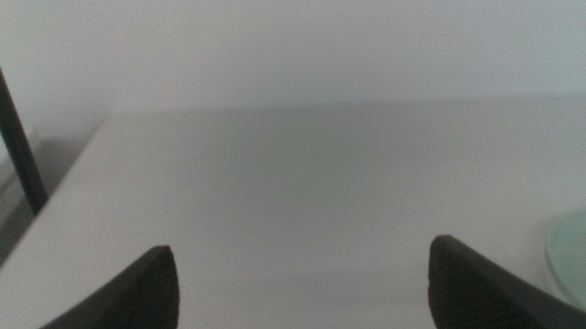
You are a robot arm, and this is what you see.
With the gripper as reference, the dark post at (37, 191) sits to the left.
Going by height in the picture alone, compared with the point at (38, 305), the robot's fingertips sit higher.
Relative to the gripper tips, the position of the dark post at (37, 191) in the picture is higher.
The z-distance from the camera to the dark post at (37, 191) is 40.6cm.
